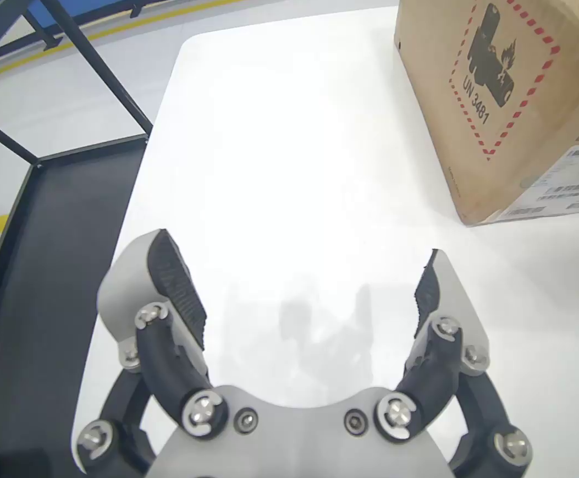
The point at (155,216) or the point at (446,205): which one is farther away from the camera? Reply in plain English.
It would be the point at (155,216).
Tell me the distance from the viewpoint to the point at (574,238). A rough figure will do. Reply in plain English.
It's 20 cm away.
Quick one: the point at (97,60) nearer the lens than the point at (247,248)? Write 1 for yes and 0 for no.
0
Compute the depth of the point at (423,77) in camera coordinates. A rough figure will do. Reply in plain English.
It's roughly 28 cm from the lens.
Let me know the depth of the point at (418,109). A rough figure will do. Reply in plain English.
Roughly 29 cm.
Determine the distance from the point at (418,109) to the point at (423,77). A rough figure will do. Reply in plain English.
It's about 3 cm.
How far is the point at (574,238) from the point at (155,216)? A rough figure will do. Reply in plain English.
Somewhere around 40 cm.
